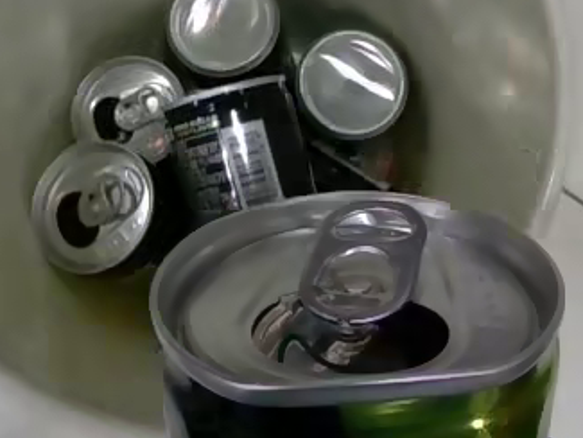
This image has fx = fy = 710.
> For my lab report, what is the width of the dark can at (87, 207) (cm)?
Best guess: 4.9 centimeters.
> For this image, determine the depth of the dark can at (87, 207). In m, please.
I'd estimate 0.276 meters.
